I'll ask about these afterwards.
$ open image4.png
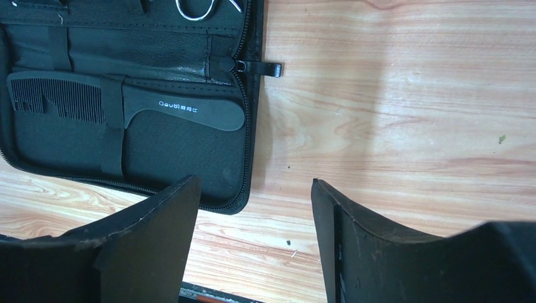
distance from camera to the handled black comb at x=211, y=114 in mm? 183 millimeters
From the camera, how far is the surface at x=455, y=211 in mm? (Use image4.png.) 176 millimeters
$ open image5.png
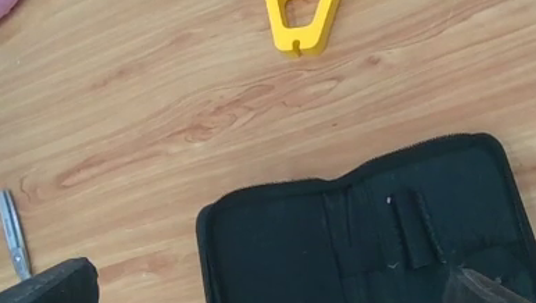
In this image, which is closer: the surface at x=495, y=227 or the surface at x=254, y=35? The surface at x=495, y=227
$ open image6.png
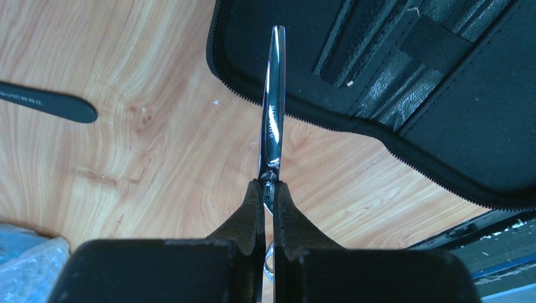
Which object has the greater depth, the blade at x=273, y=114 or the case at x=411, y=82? The case
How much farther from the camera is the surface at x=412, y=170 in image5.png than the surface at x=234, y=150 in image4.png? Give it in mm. 199 millimeters
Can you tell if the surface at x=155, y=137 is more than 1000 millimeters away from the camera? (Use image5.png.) No
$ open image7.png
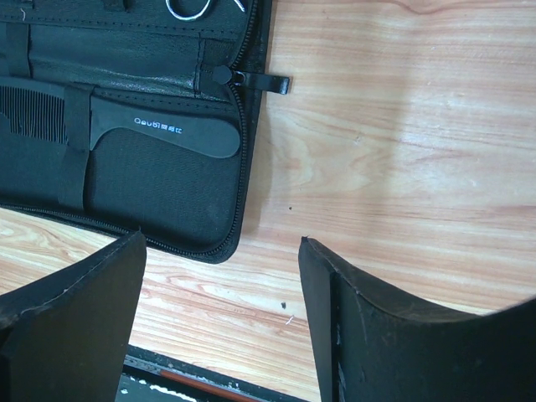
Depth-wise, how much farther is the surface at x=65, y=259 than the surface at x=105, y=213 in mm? 54 millimeters
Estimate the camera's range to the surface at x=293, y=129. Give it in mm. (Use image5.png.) 452 millimeters
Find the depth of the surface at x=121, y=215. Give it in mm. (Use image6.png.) 271 millimeters
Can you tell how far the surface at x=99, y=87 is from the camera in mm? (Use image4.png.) 201 millimeters
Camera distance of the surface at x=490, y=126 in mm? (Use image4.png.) 153 millimeters
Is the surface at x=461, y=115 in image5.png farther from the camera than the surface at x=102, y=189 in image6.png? Yes
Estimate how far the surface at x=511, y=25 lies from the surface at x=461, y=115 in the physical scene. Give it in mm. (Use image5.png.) 73 millimeters
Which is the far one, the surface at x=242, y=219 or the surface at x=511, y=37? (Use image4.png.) The surface at x=242, y=219
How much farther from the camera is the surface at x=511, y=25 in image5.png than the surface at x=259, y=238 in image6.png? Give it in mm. 338 millimeters
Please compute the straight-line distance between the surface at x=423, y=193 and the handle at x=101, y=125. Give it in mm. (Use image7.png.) 183 millimeters
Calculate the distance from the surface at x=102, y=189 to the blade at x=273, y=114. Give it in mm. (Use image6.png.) 204 millimeters
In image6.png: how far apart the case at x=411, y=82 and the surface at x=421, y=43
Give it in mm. 21 millimeters
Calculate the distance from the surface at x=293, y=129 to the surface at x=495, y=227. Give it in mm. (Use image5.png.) 165 millimeters
